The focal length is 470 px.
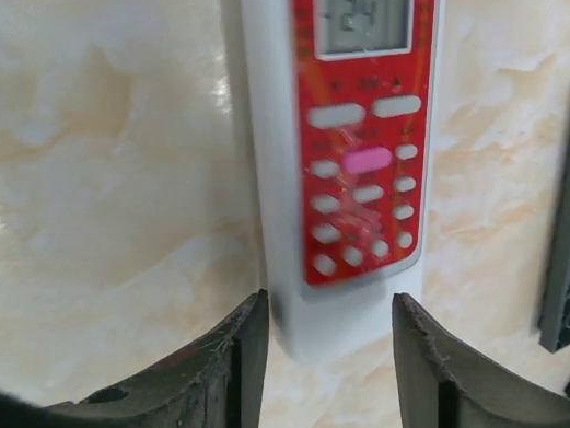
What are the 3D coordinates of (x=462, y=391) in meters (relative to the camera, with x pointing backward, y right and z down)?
(-0.071, 0.028, 0.028)

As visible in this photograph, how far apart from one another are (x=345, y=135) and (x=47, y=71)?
0.071m

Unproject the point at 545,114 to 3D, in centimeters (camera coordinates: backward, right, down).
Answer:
(-17.4, 10.1, -3.9)

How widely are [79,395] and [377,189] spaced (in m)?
0.109

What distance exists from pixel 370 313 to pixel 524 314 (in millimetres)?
112

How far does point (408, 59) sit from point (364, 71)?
0.046 feet

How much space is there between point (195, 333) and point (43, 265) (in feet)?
0.160

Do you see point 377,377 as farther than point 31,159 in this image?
Yes

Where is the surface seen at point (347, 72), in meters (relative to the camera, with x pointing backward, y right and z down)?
(-0.122, 0.016, -0.036)

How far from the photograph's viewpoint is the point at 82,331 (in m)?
0.141

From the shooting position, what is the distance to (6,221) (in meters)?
0.123

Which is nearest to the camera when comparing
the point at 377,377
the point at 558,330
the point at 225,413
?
the point at 225,413

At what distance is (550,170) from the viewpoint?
0.613 feet

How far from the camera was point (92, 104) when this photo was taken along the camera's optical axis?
0.392ft

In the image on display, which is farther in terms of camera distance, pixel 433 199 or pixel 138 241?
pixel 433 199

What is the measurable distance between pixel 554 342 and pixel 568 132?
10.5 centimetres

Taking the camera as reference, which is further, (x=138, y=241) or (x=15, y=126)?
(x=138, y=241)

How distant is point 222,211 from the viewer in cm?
14.2

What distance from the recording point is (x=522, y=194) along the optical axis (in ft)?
0.611

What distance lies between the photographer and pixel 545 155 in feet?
0.599

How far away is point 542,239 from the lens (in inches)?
7.97

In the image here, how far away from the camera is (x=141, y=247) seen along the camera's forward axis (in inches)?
5.41

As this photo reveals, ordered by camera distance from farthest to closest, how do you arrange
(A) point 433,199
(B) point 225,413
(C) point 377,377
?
(C) point 377,377 → (A) point 433,199 → (B) point 225,413
